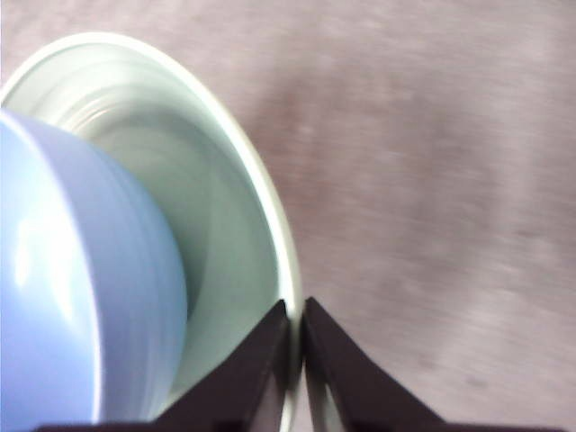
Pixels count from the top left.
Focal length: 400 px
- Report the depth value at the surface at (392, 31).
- 27.2cm
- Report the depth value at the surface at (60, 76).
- 16.1cm
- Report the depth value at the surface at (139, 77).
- 15.1cm
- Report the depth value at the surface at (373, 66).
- 27.3cm
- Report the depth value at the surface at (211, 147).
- 14.8cm
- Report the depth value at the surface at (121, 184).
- 12.7cm
